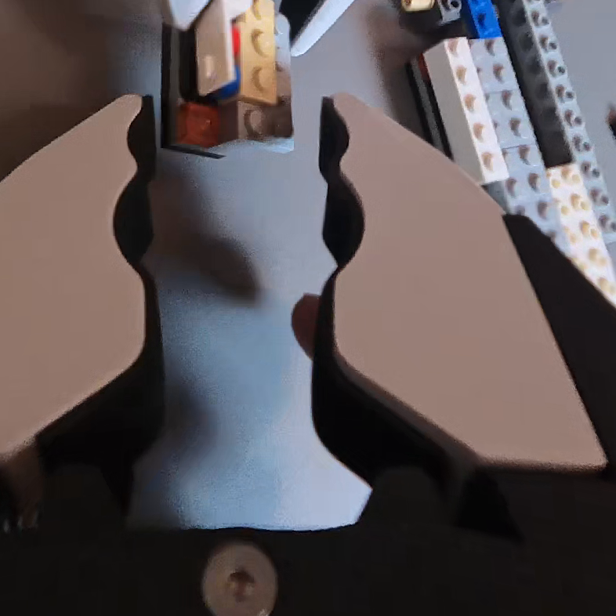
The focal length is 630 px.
Say the depth of the assembly at (254,57). Answer in a sentence. The depth is 12.1 cm.
How far back from the lens is the long build at (514,122)? Tell me briefly. Depth: 17.8 cm.
Do you think the spot at (281,330) or the spot at (413,457) is closer to the camera? Answer in a sentence. The closer one is the spot at (413,457).
Could you estimate how far the spot at (560,231) is from the camera? Tell me briefly. Depth: 18.3 cm.
How far is the long build at (514,122) from the assembly at (254,57)? Tell me briefly. Best guess: 8.9 cm.
What's the depth of the spot at (551,211) in this frame? Tell me briefly. Roughly 18.0 cm from the viewpoint.
So how far is the spot at (413,457) from the spot at (281,330)? Tell me briefly. Somewhere around 9.3 cm.
Could you work out the distance between the spot at (551,211) and the spot at (560,231)? Tell me briefly. approx 0.7 cm
